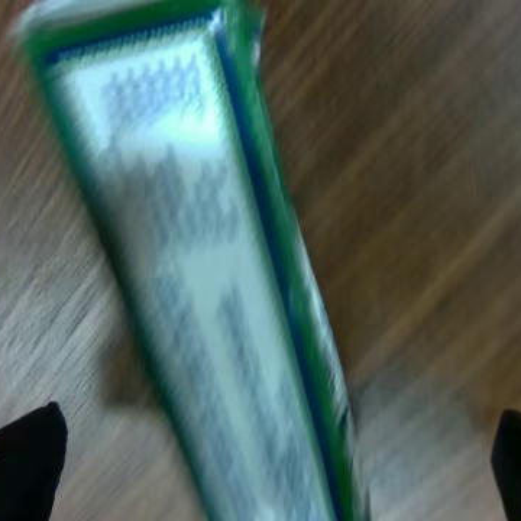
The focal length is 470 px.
The sideways and vertical offset from the gripper's axis to the blue-green packet is 23 mm to the left and 67 mm up.
Measured from the camera, the blue-green packet is 82 mm away.
